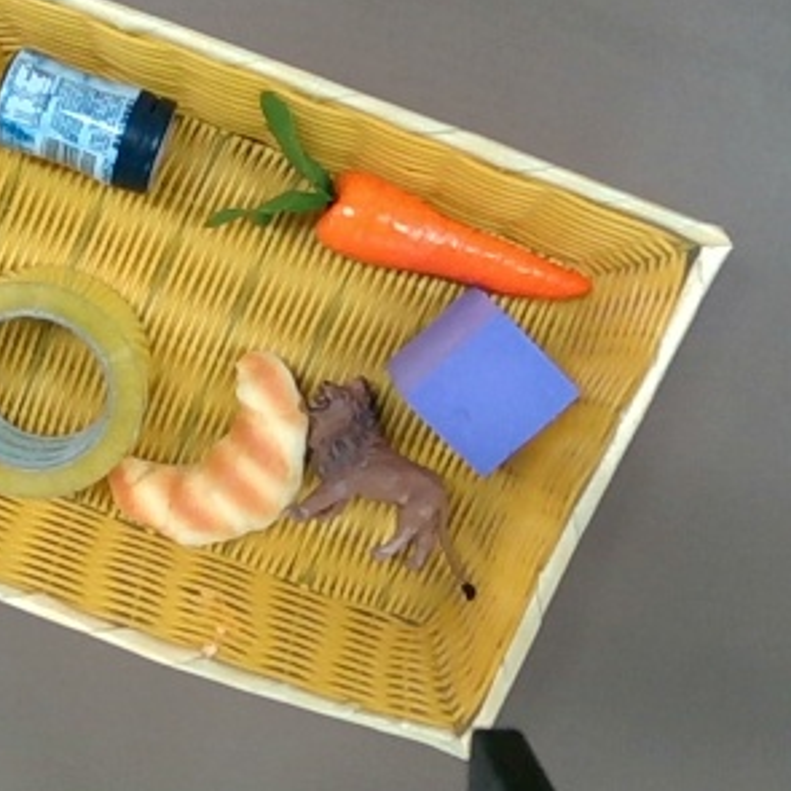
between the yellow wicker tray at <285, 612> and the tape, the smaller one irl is the tape.
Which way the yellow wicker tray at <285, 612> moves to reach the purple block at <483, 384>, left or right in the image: right.
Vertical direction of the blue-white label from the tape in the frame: up
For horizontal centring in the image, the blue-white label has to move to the right.
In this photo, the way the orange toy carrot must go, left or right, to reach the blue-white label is left.
